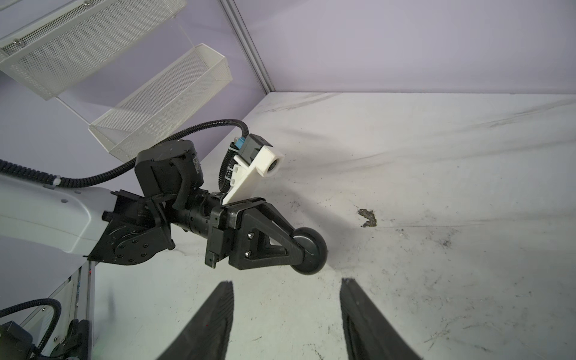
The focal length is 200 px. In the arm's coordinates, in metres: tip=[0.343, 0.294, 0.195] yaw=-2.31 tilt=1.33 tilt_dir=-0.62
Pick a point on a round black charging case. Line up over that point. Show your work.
Round black charging case: pixel (309, 254)
Spot straight below the gripper: (359, 358)
Error right in the picture ≈ -0.021 m
Error up in the picture ≈ 0.075 m
Picture right, in the arm's axes = (cos(yaw), sin(yaw)) = (cos(-2.31), sin(-2.31)) = (-0.674, -0.739)
Picture up, in the arm's axes = (-sin(yaw), cos(yaw)) = (0.739, -0.674)
Move = error right × picture right + error up × picture up = -0.021 × (-0.674, -0.739) + 0.075 × (0.739, -0.674) = (0.070, -0.035) m
Goal = tip + move = (0.343, 0.294) + (0.070, -0.035) = (0.413, 0.259) m
Length of the move = √(0.070² + (-0.035)²) = 0.078 m
Already lined up (within 0.02 m)? 0.078 ≥ 0.02, so no
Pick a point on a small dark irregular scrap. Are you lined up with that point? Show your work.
Small dark irregular scrap: pixel (368, 216)
Spot straight below the gripper: (359, 358)
Error right in the picture ≈ 0.052 m
Error up in the picture ≈ 0.141 m
Picture right, in the arm's axes = (cos(yaw), sin(yaw)) = (cos(-2.31), sin(-2.31)) = (-0.674, -0.739)
Picture up, in the arm's axes = (-sin(yaw), cos(yaw)) = (0.739, -0.674)
Move = error right × picture right + error up × picture up = 0.052 × (-0.674, -0.739) + 0.141 × (0.739, -0.674) = (0.069, -0.133) m
Goal = tip + move = (0.343, 0.294) + (0.069, -0.133) = (0.412, 0.161) m
Length of the move = √(0.069² + (-0.133)²) = 0.150 m
Lined up (within 0.02 m)? 0.150 ≥ 0.02, so no
